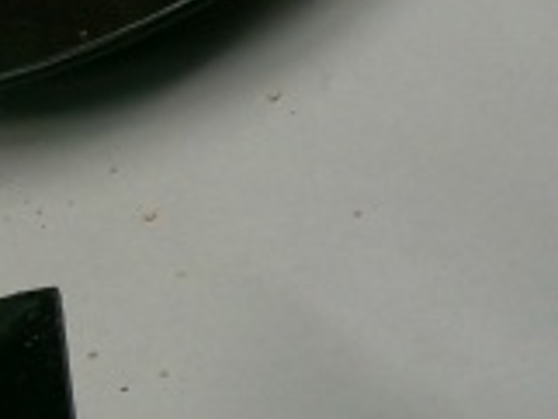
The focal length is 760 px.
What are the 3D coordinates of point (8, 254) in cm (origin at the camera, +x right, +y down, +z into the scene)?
(-5.7, 1.0, 16.8)

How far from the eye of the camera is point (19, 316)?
0.082m

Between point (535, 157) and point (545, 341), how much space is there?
0.132 feet

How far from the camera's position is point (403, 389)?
12.0cm

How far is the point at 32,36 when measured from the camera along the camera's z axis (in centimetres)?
18.6

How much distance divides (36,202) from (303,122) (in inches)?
2.46

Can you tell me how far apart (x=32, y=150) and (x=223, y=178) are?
0.173ft

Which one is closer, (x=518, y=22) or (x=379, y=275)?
(x=379, y=275)

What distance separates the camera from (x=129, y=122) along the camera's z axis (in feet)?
0.604

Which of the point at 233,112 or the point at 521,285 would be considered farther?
the point at 233,112

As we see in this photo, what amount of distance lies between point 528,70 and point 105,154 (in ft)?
0.316

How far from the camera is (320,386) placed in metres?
0.125

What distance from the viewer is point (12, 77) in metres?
0.167

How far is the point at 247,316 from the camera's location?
0.139 metres

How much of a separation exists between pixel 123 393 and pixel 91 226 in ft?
0.139

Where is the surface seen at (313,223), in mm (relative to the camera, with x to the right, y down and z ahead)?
(7, 3, 148)

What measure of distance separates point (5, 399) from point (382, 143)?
0.323 feet

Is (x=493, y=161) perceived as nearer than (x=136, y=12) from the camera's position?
Yes

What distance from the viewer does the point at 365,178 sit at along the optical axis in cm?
15.2

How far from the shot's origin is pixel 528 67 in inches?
6.20

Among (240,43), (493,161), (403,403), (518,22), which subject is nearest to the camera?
(403,403)

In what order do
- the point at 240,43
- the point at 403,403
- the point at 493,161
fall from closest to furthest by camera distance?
the point at 403,403 < the point at 493,161 < the point at 240,43

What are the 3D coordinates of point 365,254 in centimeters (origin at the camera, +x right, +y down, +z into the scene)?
(1.6, 0.8, 14.0)
